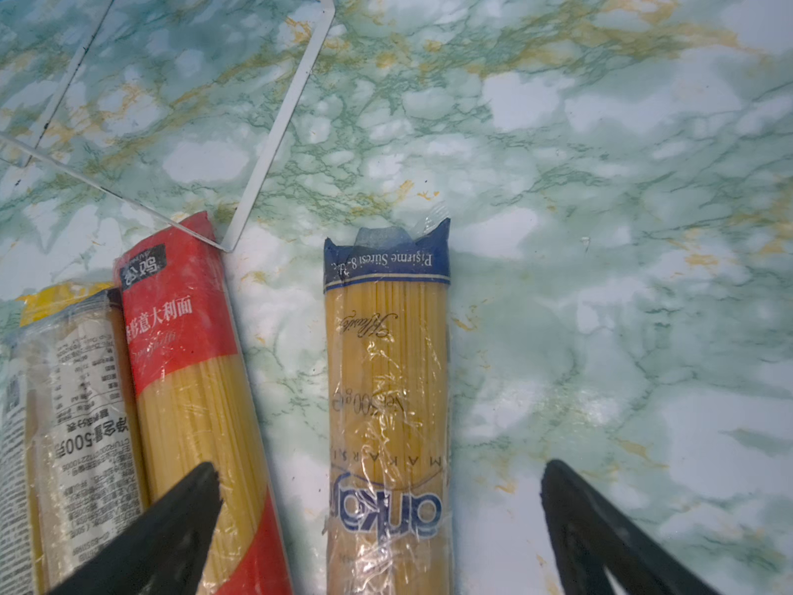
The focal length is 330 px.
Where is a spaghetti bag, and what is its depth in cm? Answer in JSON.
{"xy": [387, 275], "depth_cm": 17.3}
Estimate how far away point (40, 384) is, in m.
0.20
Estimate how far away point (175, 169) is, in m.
0.28
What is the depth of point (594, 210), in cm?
18.7
